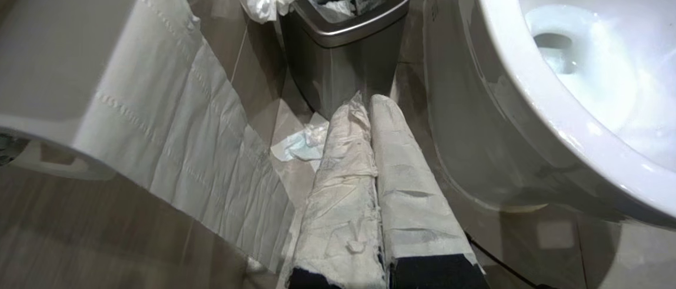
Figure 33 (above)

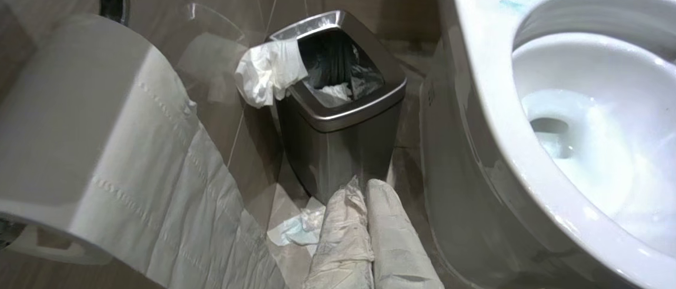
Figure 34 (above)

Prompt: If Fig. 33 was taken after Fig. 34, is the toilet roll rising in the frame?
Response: Yes.

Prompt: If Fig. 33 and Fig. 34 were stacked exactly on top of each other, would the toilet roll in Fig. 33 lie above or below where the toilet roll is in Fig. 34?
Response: Above.

